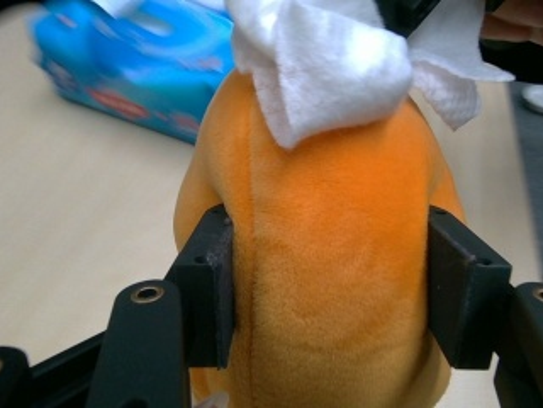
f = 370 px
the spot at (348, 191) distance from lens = 7.9 cm
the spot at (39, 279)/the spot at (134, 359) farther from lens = The spot at (39, 279)
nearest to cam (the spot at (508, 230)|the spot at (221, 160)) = The spot at (221, 160)
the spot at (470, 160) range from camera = 28.1 cm
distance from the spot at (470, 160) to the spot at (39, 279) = 31.3 cm
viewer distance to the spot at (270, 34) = 7.8 cm
